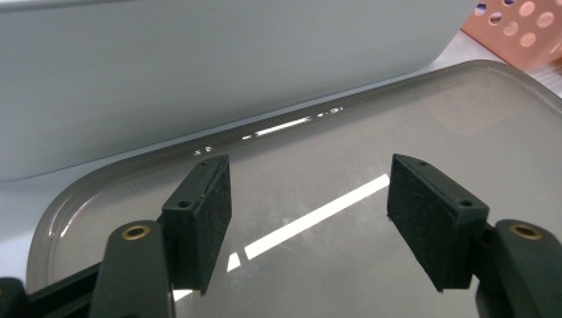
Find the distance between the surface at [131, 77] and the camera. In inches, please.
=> I'd say 4.1 inches.
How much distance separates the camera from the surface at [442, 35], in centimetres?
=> 18.0 centimetres from the camera.
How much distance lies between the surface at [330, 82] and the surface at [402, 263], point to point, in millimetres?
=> roughly 101 millimetres
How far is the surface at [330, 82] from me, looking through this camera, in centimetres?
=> Around 16.5 centimetres.
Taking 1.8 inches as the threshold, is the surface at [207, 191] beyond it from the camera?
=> Yep.
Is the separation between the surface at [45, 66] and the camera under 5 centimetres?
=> Nope.
